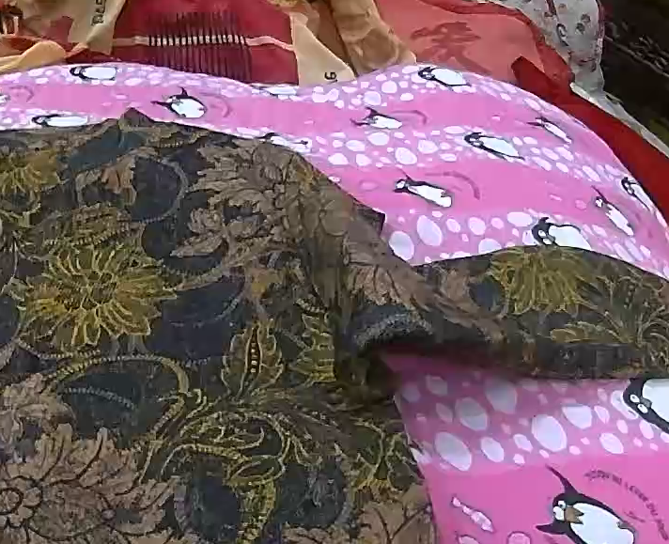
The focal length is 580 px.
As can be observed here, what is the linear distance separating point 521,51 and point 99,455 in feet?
3.023

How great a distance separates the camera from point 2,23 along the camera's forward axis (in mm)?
640

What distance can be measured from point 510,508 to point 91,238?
0.976 ft

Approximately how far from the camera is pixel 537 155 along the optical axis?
517 millimetres

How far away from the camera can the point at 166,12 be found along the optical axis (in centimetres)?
78.2

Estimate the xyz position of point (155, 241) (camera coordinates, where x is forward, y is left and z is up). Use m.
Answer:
(0.359, 0.113, 0.022)

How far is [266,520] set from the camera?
0.751 feet

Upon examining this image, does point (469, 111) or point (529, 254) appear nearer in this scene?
point (529, 254)

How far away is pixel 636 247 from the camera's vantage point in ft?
1.466

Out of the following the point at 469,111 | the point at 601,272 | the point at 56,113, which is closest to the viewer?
the point at 601,272

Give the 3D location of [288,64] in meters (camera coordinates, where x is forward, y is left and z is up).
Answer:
(0.824, 0.060, 0.313)

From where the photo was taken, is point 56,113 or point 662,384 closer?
point 662,384

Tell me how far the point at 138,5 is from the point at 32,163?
0.516 metres

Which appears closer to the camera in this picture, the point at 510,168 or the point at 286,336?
the point at 286,336

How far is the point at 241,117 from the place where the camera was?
52.4cm

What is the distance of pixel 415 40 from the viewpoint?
0.912 m

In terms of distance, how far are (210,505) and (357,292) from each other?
12.7cm

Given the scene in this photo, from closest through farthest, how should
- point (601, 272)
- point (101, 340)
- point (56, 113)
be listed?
point (101, 340)
point (601, 272)
point (56, 113)

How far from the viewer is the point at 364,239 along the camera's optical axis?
12.89 inches

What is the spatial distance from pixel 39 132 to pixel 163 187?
0.411 ft

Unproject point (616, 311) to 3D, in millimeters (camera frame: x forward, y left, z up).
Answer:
(352, -187, -17)

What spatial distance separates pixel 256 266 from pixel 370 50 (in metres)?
0.655

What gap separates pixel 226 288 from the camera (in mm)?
345
